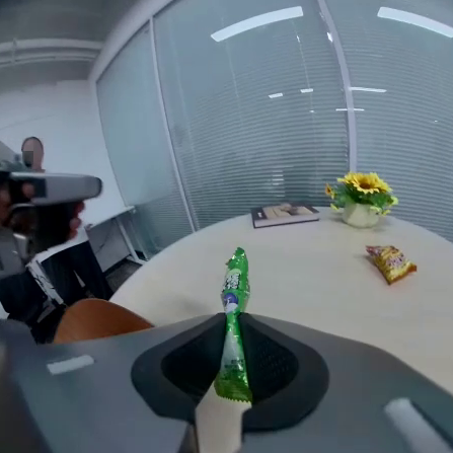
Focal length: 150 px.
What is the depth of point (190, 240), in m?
0.536
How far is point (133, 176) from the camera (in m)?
1.280
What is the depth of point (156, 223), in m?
1.443
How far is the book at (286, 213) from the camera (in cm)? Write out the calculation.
True span ≈ 24.3 cm
Endpoints: (251, 218), (316, 210)
Span in the image = √((316 − 251)² + (218 − 210)²) = 65 px
Distance = focal length × true span ÷ span in the image = 150 × 24.3 ÷ 65 = 56.1 cm
